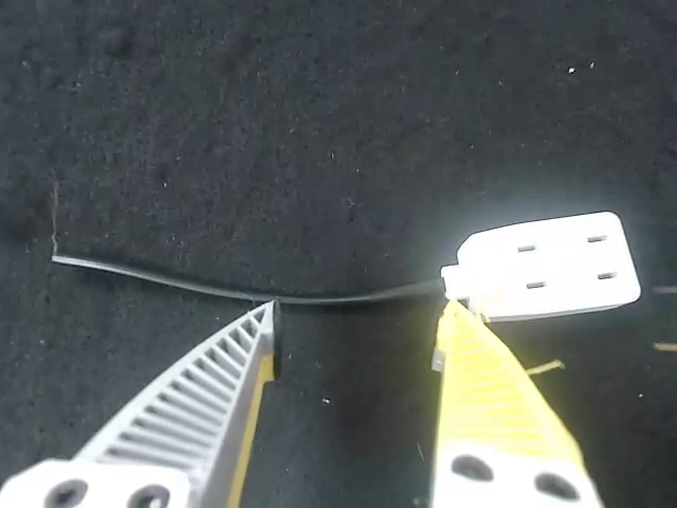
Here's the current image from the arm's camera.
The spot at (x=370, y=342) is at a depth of 16 centimetres.
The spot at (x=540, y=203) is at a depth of 17 centimetres.
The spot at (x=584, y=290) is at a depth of 15 centimetres.
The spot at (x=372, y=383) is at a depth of 16 centimetres.
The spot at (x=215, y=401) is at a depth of 9 centimetres.
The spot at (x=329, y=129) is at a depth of 18 centimetres.
